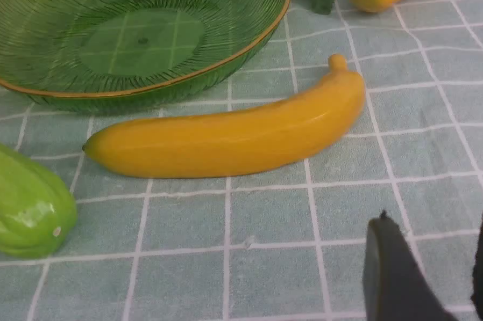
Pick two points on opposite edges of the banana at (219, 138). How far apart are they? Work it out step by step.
Actual span ~ 16.0 cm
Edges: (114, 172), (364, 92)
Span in pixels = sqrt((364 - 114)**2 + (172 - 92)**2) = 262 px
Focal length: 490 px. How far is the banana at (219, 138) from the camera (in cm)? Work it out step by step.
Depth = focal length * actual span / span in pixels = 490 * 16.0 / 262 = 29.9 cm
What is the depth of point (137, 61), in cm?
39.5
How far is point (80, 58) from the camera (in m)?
0.404
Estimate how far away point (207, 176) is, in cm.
29.1
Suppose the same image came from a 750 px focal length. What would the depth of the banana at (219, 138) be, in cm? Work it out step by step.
Depth = focal length * actual span / span in pixels = 750 * 16.0 / 262 = 45.8 cm
